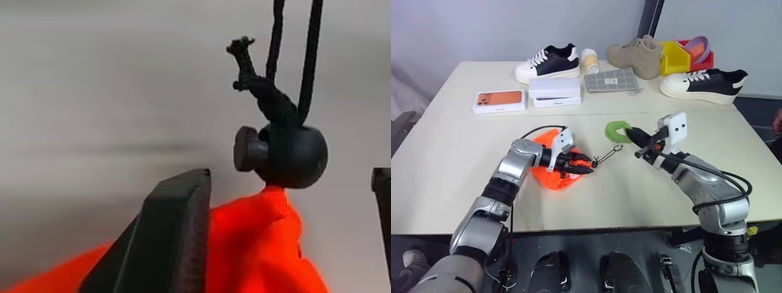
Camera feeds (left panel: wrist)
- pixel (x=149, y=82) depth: 15.5 centimeters
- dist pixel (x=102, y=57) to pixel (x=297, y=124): 7.6 centimeters
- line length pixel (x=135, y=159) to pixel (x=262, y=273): 5.2 centimeters
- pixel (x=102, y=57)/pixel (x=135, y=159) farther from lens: pixel (x=102, y=57)
